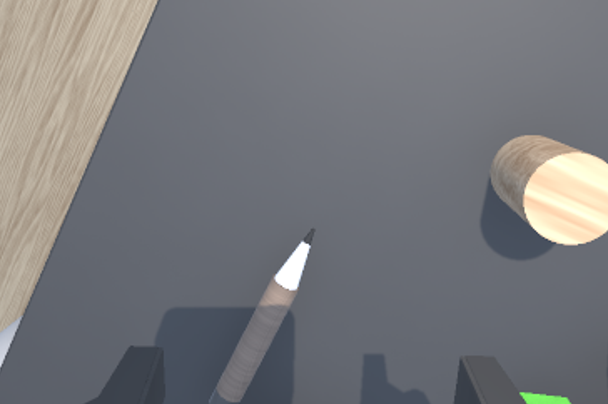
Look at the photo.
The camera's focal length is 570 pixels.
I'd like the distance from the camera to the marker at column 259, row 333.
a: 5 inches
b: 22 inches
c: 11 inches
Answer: c: 11 inches
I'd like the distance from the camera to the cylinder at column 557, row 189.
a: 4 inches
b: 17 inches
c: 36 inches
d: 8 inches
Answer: d: 8 inches
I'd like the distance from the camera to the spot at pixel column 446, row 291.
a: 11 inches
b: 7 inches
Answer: a: 11 inches
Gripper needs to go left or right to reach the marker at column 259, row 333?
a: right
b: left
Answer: b: left
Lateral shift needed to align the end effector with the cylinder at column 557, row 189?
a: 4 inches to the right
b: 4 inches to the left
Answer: a: 4 inches to the right
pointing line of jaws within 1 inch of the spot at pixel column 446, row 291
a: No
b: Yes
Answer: a: No
